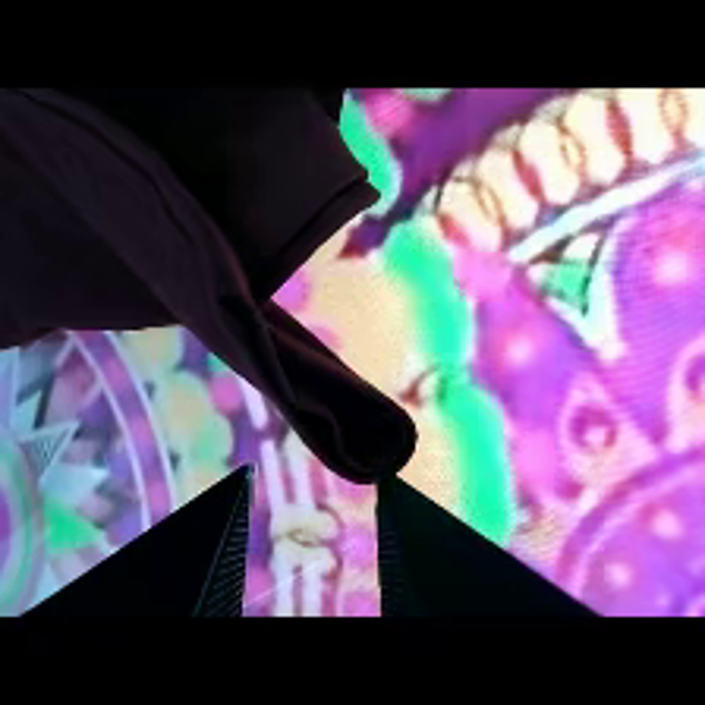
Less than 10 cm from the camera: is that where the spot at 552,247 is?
Nope
